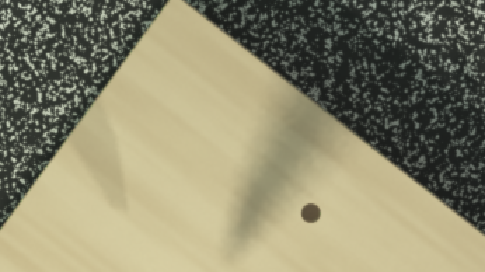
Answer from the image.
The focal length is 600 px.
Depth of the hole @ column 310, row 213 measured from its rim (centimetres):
0.4
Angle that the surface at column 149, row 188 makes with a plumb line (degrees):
90
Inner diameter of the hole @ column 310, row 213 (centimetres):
0.5
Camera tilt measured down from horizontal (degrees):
83
